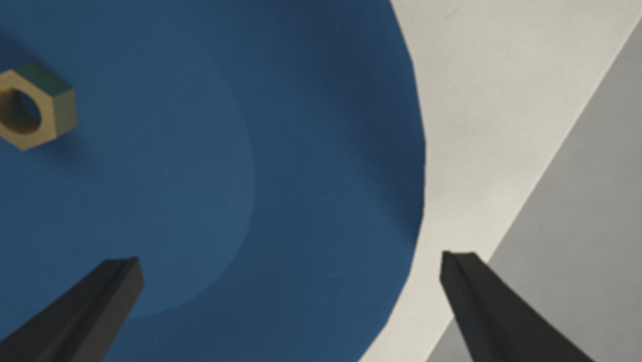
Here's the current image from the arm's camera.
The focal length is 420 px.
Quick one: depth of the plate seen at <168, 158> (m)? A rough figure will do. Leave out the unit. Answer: 0.13
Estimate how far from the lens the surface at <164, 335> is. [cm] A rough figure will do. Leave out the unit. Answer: 15
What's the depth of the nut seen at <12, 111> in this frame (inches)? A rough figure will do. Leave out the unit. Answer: 5
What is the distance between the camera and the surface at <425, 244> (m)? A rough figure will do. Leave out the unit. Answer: 0.14
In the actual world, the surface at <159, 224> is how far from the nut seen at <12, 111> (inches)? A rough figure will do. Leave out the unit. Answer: 2
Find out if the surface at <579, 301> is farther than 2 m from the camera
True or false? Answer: False.
